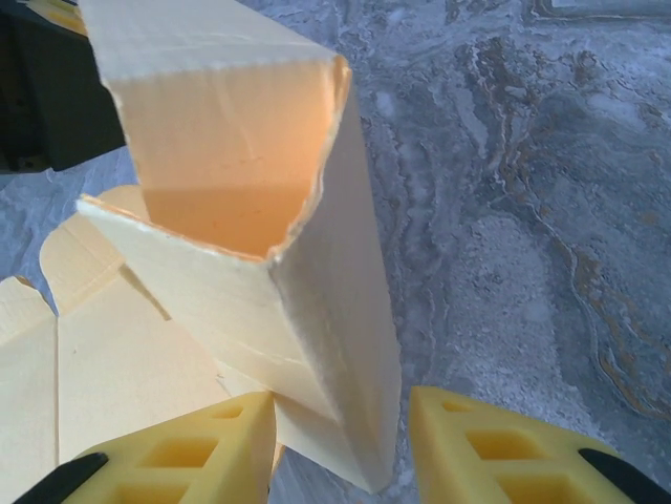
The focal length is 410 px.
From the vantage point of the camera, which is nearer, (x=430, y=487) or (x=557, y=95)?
(x=430, y=487)

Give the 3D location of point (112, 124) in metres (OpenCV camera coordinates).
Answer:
(-0.094, -0.053, 0.169)

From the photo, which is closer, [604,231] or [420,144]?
[604,231]

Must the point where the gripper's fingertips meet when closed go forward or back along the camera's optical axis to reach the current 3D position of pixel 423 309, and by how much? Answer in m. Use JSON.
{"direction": "forward", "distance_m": 0.143}

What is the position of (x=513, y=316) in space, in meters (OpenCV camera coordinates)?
(0.093, 0.034, 0.214)

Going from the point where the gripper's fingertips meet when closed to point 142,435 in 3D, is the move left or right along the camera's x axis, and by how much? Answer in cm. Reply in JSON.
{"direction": "left", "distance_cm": 3.5}

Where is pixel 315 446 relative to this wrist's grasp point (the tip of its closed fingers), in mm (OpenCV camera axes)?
(-7, 17, 16)

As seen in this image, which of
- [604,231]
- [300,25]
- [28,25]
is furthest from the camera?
[300,25]

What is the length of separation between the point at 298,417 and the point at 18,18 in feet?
0.519

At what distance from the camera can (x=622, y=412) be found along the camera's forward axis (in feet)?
0.582

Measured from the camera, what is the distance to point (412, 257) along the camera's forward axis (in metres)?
0.254

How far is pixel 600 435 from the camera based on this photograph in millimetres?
177

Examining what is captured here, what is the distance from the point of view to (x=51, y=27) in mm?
142

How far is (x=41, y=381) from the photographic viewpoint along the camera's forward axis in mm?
207

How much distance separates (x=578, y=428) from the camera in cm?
18.1

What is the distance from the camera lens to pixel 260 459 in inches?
3.15

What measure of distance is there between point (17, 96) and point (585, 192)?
0.895 ft

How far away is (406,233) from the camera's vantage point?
10.41 inches

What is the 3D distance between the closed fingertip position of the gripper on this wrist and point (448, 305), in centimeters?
15.1

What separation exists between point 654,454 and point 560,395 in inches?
1.51

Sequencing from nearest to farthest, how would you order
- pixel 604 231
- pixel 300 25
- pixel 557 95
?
pixel 604 231
pixel 557 95
pixel 300 25

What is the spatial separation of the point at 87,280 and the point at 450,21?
0.335 metres

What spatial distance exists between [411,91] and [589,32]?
0.410 ft

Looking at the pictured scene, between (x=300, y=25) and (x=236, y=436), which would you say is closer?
(x=236, y=436)

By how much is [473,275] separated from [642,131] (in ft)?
0.415

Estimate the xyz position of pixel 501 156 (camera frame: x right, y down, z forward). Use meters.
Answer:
(0.105, -0.061, 0.261)

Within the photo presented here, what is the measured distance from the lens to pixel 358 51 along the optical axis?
0.374m
